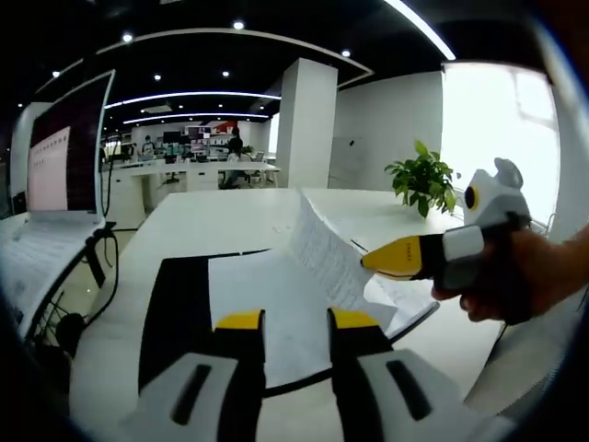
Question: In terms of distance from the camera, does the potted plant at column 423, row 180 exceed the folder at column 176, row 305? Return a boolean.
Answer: true

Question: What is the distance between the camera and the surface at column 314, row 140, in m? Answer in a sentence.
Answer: In camera coordinates, the surface at column 314, row 140 has a depth of 2.837 m.

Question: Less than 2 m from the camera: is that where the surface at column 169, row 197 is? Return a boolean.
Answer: true

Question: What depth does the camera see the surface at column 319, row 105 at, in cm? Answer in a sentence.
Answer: In camera coordinates, the surface at column 319, row 105 has a depth of 264.9 cm.

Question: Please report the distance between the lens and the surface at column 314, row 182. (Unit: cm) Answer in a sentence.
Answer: In camera coordinates, the surface at column 314, row 182 has a depth of 310.5 cm.

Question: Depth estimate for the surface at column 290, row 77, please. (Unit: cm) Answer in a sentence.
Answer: From the lens, the surface at column 290, row 77 is about 257.2 cm away.

